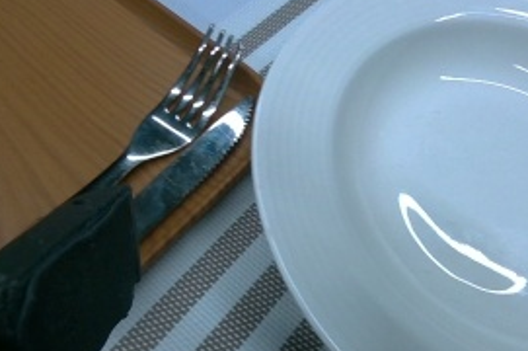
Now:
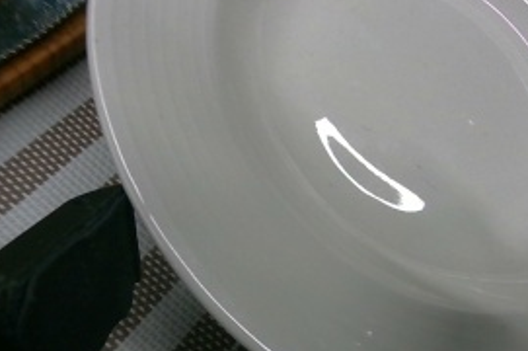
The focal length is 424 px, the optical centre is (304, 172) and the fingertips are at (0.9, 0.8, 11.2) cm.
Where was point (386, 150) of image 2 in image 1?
[471, 239]
